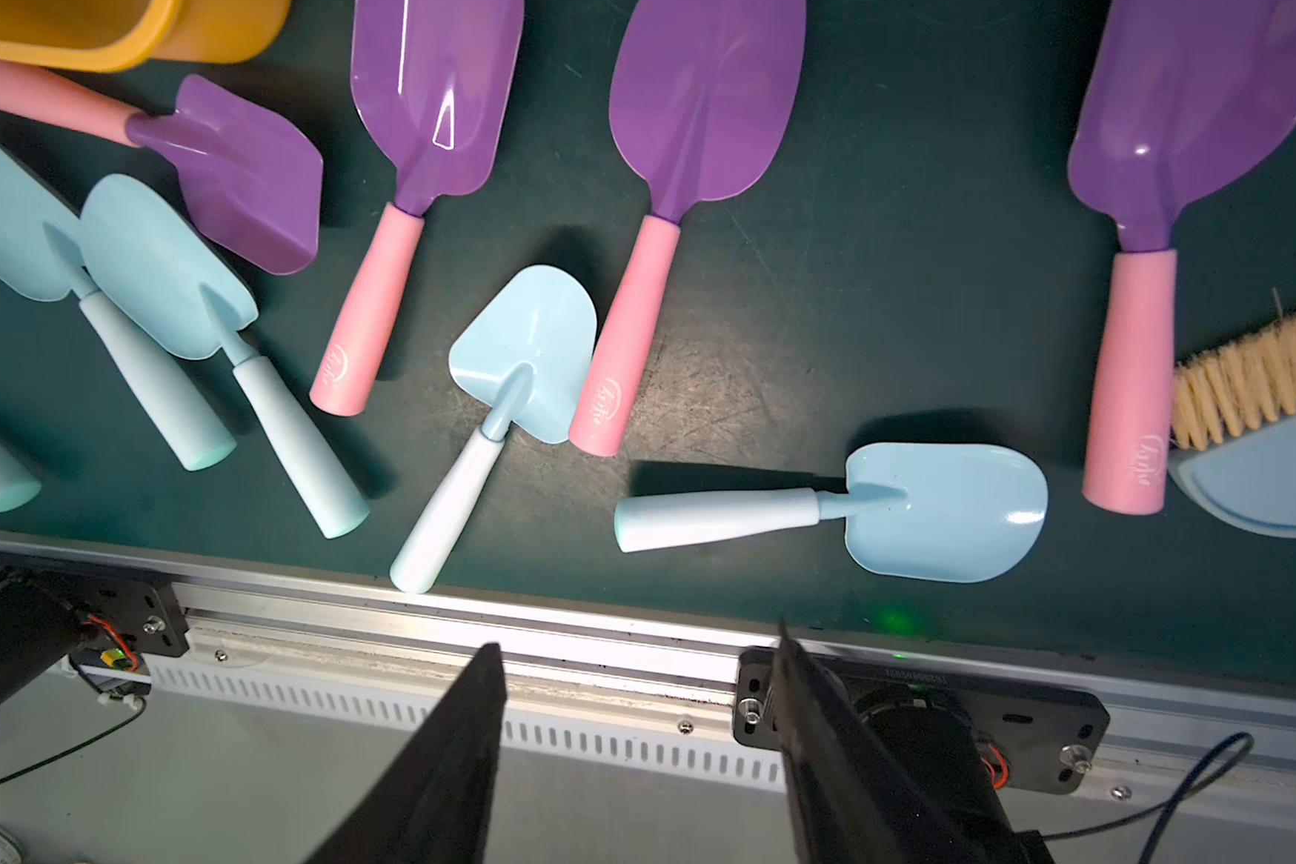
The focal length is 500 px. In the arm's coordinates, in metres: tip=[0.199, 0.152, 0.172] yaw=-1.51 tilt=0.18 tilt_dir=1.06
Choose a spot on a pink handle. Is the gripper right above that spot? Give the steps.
Pink handle: at (1130, 419)
Where the gripper would land: (684, 381)
Gap right in the picture ≈ 0.182 m
Gap up in the picture ≈ 0.003 m
Picture right, in the arm's axes = (cos(yaw), sin(yaw)) = (cos(-1.51), sin(-1.51)) = (0.061, -0.998)
Picture up, in the arm's axes = (-sin(yaw), cos(yaw)) = (0.998, 0.061)
Move = gap right × picture right + gap up × picture up = 0.182 × (0.061, -0.998) + 0.003 × (0.998, 0.061) = (0.014, -0.181) m
New position = tip + move = (0.199, 0.152) + (0.014, -0.181) = (0.213, -0.029) m
Distance to move = √(0.014² + (-0.181)²) = 0.182 m
Lined up (within 0.02 m)? 0.182 ≥ 0.02, so no
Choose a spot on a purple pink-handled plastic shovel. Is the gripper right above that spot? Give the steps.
Purple pink-handled plastic shovel: at (433, 27)
Where the gripper would land: (684, 381)
Gap right in the picture ≈ -0.106 m
Gap up in the picture ≈ 0.139 m
Picture right, in the arm's axes = (cos(yaw), sin(yaw)) = (cos(-1.51), sin(-1.51)) = (0.061, -0.998)
Picture up, in the arm's axes = (-sin(yaw), cos(yaw)) = (0.998, 0.061)
Move = gap right × picture right + gap up × picture up = -0.106 × (0.061, -0.998) + 0.139 × (0.998, 0.061) = (0.132, 0.114) m
New position = tip + move = (0.199, 0.152) + (0.132, 0.114) = (0.331, 0.266) m
Distance to move = √(0.132² + 0.114²) = 0.174 m
Lined up (within 0.02 m)? 0.174 ≥ 0.02, so no
